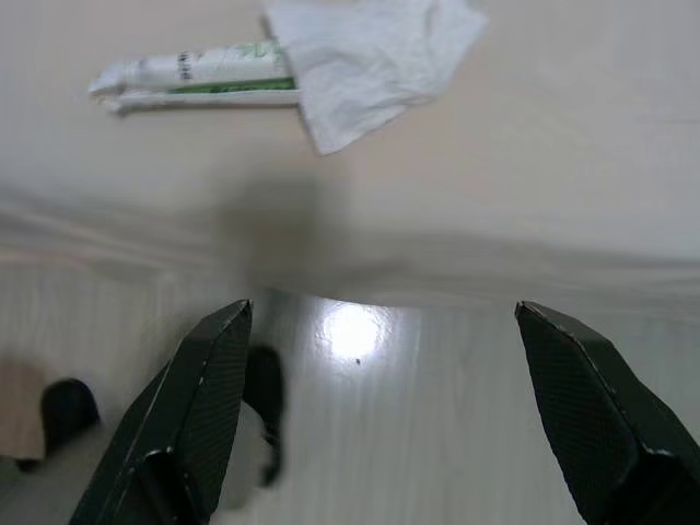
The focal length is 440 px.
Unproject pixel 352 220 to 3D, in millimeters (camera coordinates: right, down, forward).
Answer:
(2, -18, 226)

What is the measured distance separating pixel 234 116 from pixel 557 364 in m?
0.180

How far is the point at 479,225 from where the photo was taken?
0.228 m

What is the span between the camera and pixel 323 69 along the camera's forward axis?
0.689 ft

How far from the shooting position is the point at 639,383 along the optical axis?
75mm

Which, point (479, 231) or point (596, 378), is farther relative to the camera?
point (479, 231)

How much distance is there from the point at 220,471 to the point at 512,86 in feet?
0.735

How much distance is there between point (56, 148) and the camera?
20.6cm

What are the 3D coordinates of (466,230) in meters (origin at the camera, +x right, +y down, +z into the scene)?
(0.060, -0.013, 0.228)

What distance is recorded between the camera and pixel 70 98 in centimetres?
20.5

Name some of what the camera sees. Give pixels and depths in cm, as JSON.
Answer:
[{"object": "small tube", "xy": [194, 77], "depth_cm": 20.5}, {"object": "crumpled tissue", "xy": [372, 57], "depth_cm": 21.4}]

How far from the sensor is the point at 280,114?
0.214 metres

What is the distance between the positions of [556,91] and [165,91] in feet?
0.649

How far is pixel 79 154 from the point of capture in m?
0.207

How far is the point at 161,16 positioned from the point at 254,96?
5.9cm

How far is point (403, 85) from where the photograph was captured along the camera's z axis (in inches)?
8.57

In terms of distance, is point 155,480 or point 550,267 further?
point 550,267

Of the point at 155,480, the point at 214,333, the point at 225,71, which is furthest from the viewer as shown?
the point at 225,71
